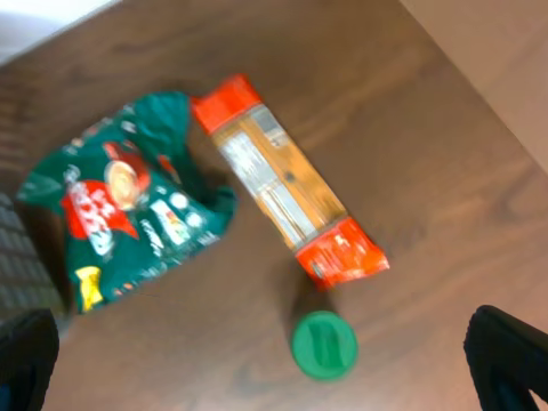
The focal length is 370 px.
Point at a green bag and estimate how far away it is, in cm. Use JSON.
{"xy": [128, 211], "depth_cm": 40.3}
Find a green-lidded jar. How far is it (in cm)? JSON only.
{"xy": [324, 345], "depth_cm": 36.6}
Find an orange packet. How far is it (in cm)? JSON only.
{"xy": [287, 183], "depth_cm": 45.6}
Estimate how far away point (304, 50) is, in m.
0.53
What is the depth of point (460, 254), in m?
0.47
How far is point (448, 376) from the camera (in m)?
0.44
